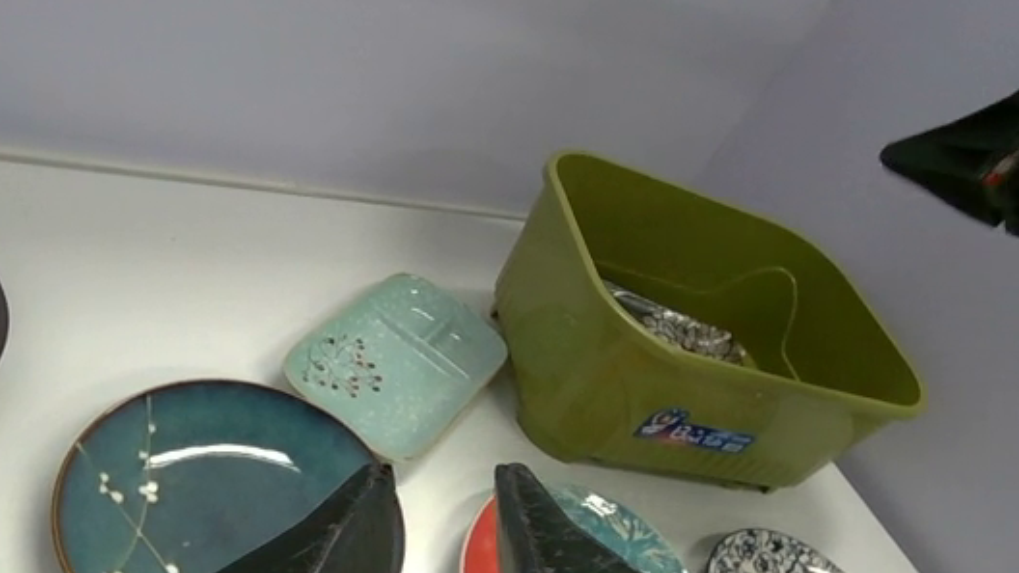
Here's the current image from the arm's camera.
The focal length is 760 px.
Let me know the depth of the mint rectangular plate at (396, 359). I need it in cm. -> The mint rectangular plate at (396, 359) sits about 64.4 cm away.
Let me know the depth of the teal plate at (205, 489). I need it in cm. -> The teal plate at (205, 489) sits about 49.0 cm away.
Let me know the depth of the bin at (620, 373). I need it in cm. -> The bin at (620, 373) sits about 57.3 cm away.
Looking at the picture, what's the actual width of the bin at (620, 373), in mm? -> I'd put it at 370 mm.
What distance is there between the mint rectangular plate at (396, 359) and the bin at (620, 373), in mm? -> Approximately 191 mm.
